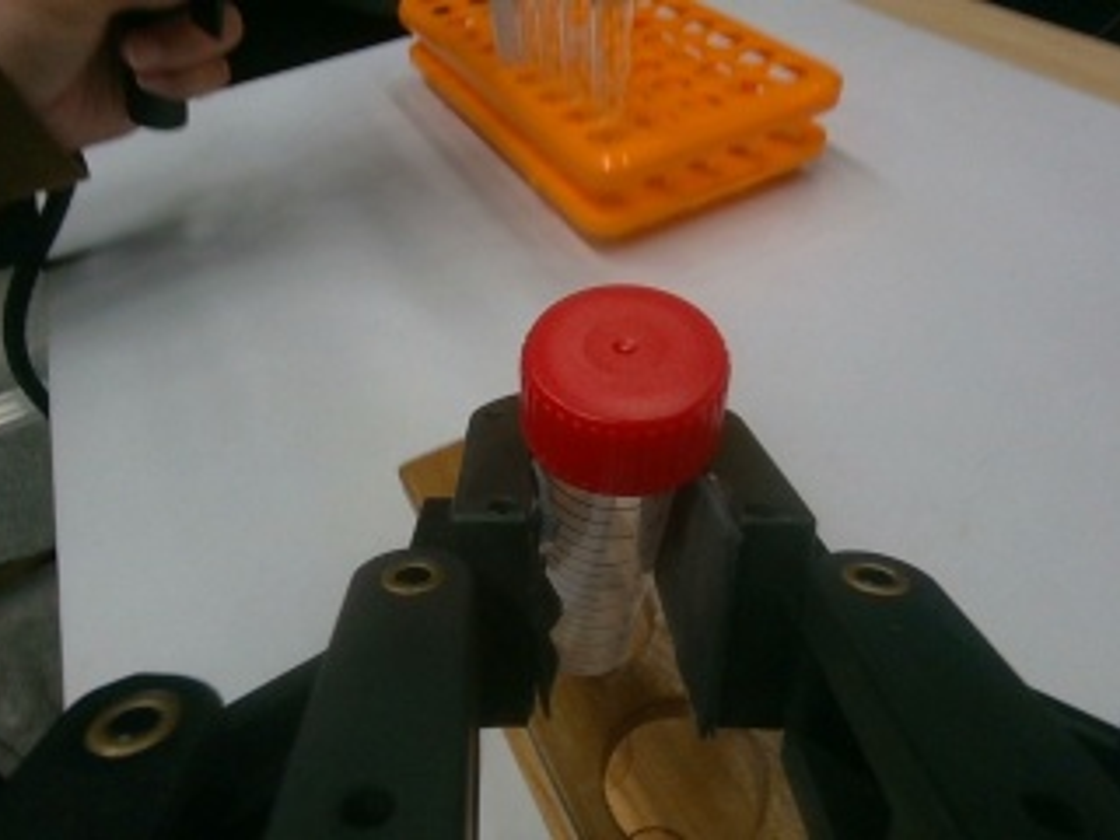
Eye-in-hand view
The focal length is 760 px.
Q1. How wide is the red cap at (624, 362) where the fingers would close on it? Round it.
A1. 2 centimeters.

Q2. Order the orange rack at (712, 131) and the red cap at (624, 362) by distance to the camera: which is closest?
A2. The red cap.

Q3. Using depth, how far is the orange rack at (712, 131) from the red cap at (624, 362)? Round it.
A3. 26 centimeters.

